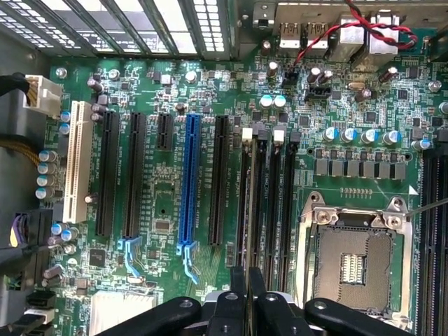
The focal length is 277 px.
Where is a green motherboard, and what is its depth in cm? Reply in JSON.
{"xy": [161, 203], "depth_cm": 20.3}
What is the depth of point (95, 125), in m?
0.207
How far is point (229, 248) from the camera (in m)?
0.198
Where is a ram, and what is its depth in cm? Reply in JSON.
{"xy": [246, 241], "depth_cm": 19.5}
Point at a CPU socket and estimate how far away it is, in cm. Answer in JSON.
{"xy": [352, 263], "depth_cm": 19.0}
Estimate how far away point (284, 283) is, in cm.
19.2
